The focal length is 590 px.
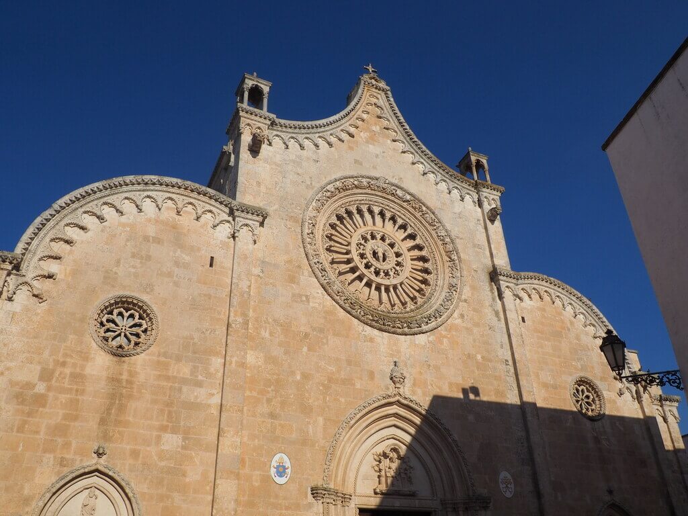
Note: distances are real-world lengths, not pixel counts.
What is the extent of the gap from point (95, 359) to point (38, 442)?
6.24 feet

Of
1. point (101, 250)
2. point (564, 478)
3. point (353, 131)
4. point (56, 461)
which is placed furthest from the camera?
point (353, 131)

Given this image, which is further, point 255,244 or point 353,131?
point 353,131

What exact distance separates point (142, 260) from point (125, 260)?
0.38 metres

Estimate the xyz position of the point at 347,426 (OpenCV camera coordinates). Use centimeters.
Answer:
(7, 410, 1434)

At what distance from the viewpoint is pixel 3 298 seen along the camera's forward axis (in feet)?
39.3

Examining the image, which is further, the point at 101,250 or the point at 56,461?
the point at 101,250

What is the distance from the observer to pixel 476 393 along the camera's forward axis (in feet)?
54.9

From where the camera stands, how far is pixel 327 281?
53.1 ft

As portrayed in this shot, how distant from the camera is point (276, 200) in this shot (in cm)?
1670

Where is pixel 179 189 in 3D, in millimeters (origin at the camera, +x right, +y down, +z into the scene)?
(-4272, -1791, 15305)

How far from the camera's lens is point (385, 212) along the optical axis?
18969mm

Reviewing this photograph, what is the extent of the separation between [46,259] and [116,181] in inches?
106

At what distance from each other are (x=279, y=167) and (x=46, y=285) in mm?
7331

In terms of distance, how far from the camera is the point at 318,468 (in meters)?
13.5

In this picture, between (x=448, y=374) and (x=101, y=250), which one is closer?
(x=101, y=250)

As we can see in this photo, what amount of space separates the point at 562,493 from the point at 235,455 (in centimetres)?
944

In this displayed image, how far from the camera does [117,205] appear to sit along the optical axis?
564 inches

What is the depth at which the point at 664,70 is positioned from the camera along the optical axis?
11.1m

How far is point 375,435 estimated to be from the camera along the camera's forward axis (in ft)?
49.4

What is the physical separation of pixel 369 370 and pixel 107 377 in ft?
21.2

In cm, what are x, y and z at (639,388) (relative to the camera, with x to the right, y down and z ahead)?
(981, 432, 1956)

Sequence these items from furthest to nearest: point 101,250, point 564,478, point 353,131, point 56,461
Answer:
point 353,131 → point 564,478 → point 101,250 → point 56,461
